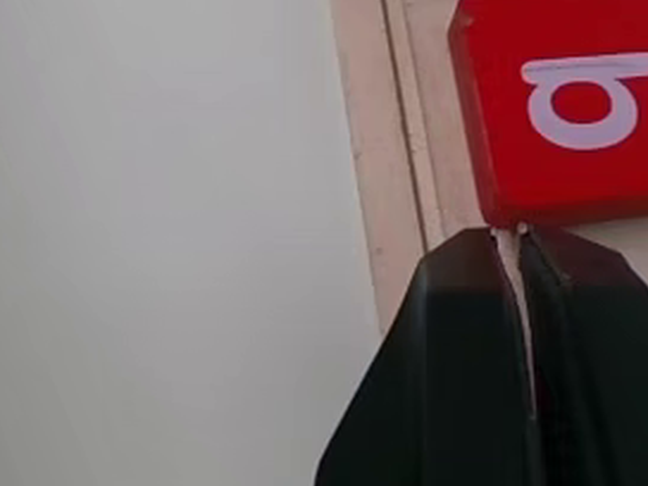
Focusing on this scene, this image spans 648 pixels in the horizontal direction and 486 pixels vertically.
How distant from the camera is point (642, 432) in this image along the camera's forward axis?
2.50 inches

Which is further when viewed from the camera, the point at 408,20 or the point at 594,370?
the point at 408,20

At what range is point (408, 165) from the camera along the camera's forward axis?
4.93 inches

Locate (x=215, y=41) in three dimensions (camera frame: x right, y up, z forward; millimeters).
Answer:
(-16, 30, 141)

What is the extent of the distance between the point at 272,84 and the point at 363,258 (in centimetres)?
3.0

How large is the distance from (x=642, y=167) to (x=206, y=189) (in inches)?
2.38

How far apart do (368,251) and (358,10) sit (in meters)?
0.04

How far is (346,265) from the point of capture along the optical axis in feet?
0.42

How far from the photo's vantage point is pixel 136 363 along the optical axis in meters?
0.13

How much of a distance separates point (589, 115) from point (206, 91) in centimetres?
5.7

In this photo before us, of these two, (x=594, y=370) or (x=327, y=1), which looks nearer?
(x=594, y=370)

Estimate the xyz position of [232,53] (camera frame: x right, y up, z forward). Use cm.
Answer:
(-1.3, 2.8, 14.0)

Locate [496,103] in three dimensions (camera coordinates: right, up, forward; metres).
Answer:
(0.021, 0.017, 0.113)

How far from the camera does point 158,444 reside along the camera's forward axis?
0.13 meters

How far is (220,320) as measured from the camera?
0.426ft

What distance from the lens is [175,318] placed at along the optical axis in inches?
5.18

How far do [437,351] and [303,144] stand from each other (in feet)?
0.22

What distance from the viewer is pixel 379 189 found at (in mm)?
127

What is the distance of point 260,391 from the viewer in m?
0.13
